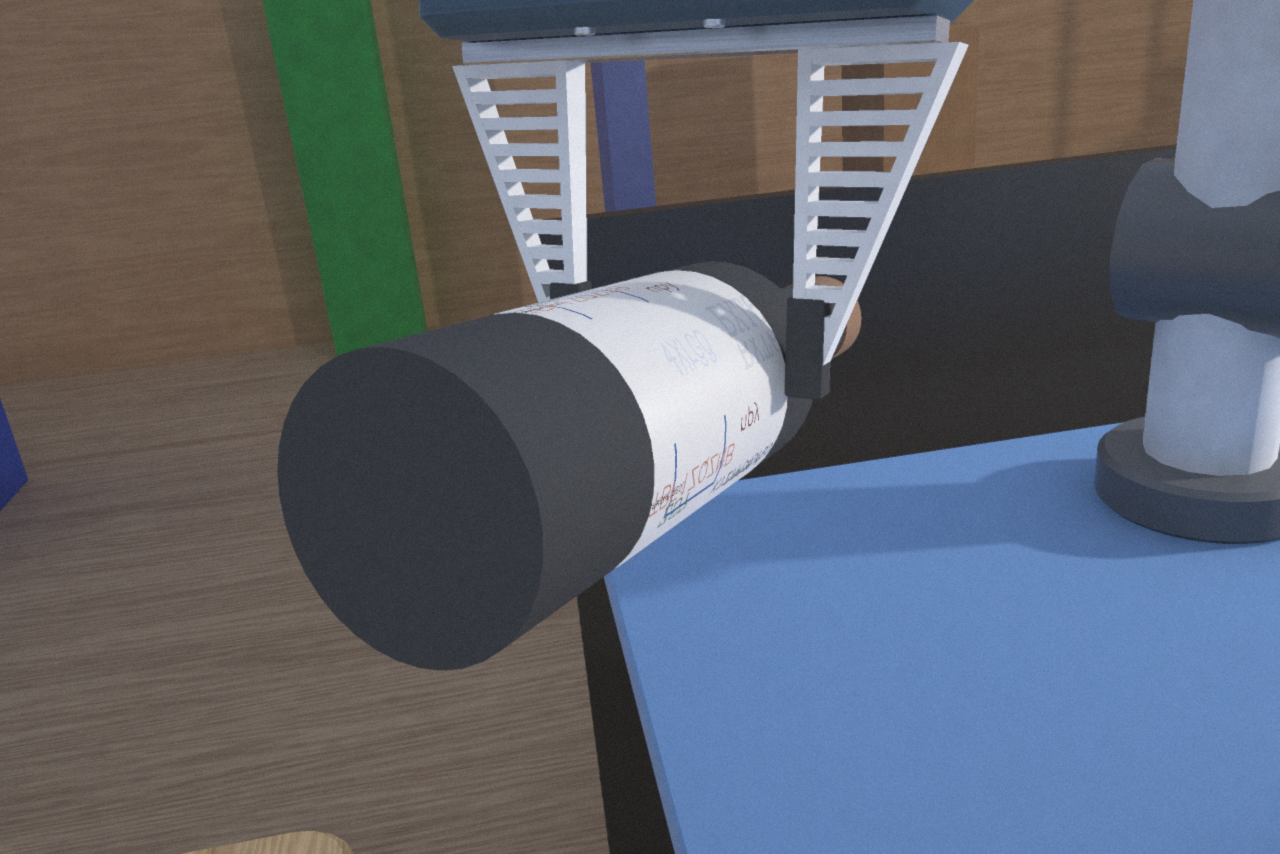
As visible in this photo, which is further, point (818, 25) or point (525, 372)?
point (818, 25)

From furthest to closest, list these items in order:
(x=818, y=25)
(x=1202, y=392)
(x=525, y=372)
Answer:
1. (x=1202, y=392)
2. (x=818, y=25)
3. (x=525, y=372)

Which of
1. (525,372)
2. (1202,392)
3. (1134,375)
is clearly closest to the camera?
(525,372)

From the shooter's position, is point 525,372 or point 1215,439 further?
point 1215,439

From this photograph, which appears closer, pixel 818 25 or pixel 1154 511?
pixel 818 25

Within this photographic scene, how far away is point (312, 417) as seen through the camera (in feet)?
0.630

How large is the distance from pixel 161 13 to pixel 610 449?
3219 mm

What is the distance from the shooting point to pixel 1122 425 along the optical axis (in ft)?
2.411

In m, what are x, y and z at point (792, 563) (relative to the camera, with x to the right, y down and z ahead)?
(0.097, 0.087, 0.670)

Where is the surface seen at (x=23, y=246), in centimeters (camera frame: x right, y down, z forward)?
(-178.8, -52.3, 305.7)

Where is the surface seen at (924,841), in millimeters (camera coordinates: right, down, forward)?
(122, 177, 450)

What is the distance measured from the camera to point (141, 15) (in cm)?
289.5

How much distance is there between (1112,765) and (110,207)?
3217 millimetres

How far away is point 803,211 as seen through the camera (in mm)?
254

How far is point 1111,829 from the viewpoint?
1.468ft

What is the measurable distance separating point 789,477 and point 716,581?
153 millimetres

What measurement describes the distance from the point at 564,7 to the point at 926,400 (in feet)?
2.668

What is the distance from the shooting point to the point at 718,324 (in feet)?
0.816

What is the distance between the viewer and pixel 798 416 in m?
0.286

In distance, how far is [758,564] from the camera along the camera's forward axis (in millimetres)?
673

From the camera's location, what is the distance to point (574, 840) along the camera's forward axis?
1.279 m

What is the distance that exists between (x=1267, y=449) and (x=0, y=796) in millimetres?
1572

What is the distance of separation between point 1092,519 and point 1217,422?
0.316 feet
